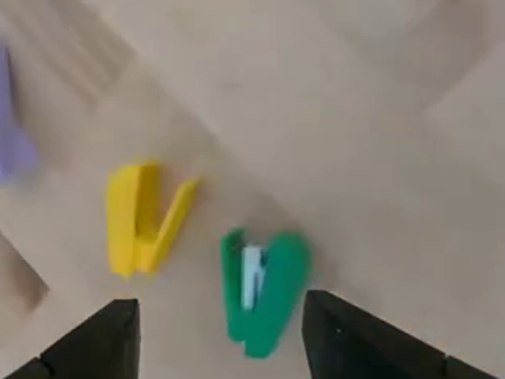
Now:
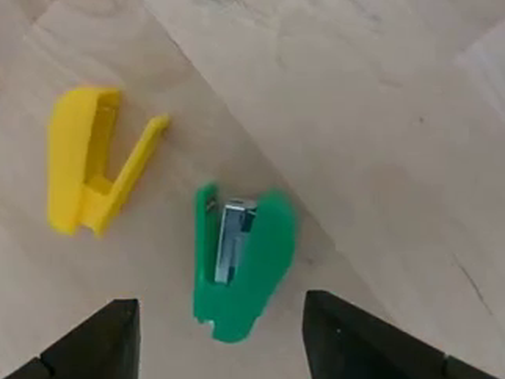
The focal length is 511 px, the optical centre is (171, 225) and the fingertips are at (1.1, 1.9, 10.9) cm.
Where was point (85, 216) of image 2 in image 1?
[138, 262]
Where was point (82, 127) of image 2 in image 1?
[130, 193]
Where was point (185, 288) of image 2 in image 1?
[221, 315]
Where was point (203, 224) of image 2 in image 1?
[228, 262]
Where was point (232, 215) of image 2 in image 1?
[252, 252]
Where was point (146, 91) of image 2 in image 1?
[180, 162]
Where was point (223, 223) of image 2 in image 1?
[245, 259]
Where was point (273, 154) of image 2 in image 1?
[285, 200]
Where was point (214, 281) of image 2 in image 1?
[242, 307]
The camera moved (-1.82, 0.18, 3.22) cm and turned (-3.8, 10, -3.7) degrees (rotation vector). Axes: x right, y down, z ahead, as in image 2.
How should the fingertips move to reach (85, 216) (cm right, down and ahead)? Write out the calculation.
In image 1: (138, 262)
Lens distortion: small
With the camera's turn undone = (138, 262) rotated by (3.8, -10, 3.7) degrees = (45, 223)
Parallax in x = 45 - 85 = -40 px
Pixels from centre = 45 - 171 = -126 px
Depth = (focal length × move right - pixels from centre × move ahead) / parallax = (511 × (-1.82) - (-126) × 3.22) / (-40) = (-930.02 - (-405.72)) / (-40) = -524.3 / (-40) = 13.1 cm
Right of the camera = (x - centre x) × depth / focal length = (85 - 171) × 13.1 / 511 = -2.2 cm
Down from the camera = (y - centre y) × depth / focal length = (216 - 225) × 13.1 / 511 = -0.2 cm
Offset = (right, down, depth) - fingertips = (-2.2, -0.2, 13.1) - (1.1, 1.9, 10.9) = (-3.3, -2.1, 2.2) cm
If I closed now, would that point be between the fingertips? no
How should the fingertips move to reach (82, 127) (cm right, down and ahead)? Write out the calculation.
In image 1: (130, 193)
Lens distortion: small
With the camera's turn undone = (130, 193) rotated by (3.8, -10, 3.7) degrees = (41, 152)
Parallax in x = 41 - 82 = -41 px
Pixels from centre = 41 - 171 = -130 px
Depth = (focal length × move right - pixels from centre × move ahead) / parallax = (511 × (-1.82) - (-130) × 3.22) / (-41) = (-930.02 - (-418.6)) / (-41) = -511.42 / (-41) = 12.5 cm
Right of the camera = (x - centre x) × depth / focal length = (82 - 171) × 12.5 / 511 = -2.2 cm
Down from the camera = (y - centre y) × depth / focal length = (127 - 225) × 12.5 / 511 = -2.4 cm
Offset = (right, down, depth) - fingertips = (-2.2, -2.4, 12.5) - (1.1, 1.9, 10.9) = (-3.3, -4.3, 1.6) cm
If I closed now, would that point be between the fingertips? no
